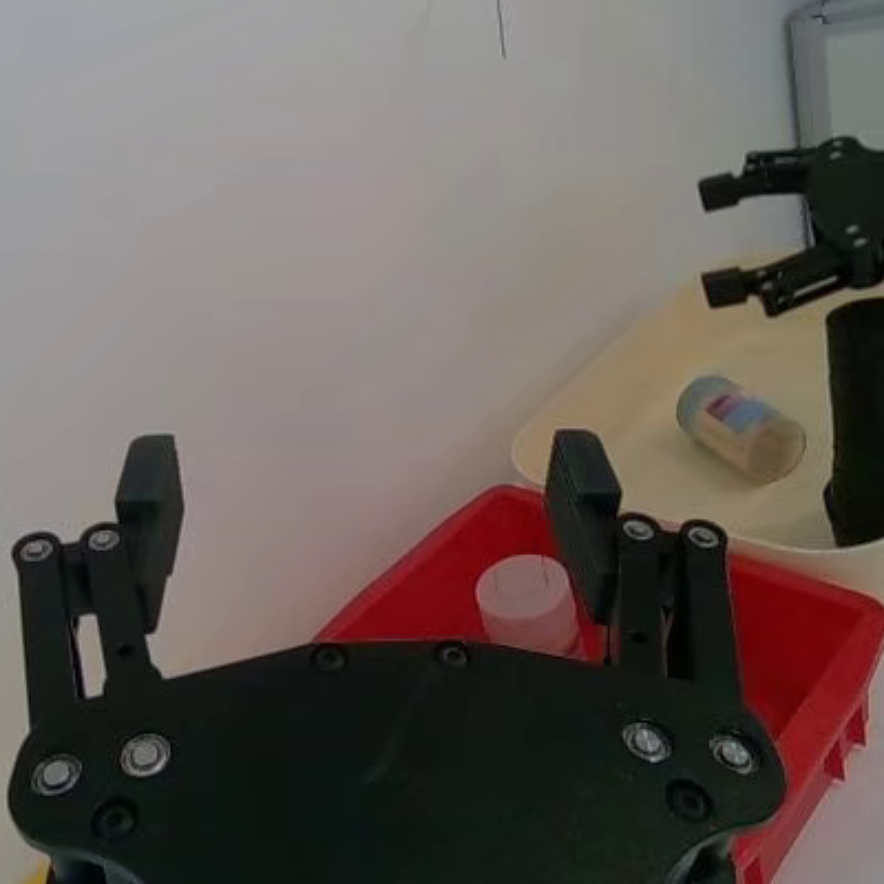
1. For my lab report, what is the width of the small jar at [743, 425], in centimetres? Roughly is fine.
5 centimetres
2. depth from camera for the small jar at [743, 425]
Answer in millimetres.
586 millimetres
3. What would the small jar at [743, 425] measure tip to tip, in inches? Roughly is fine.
4 inches
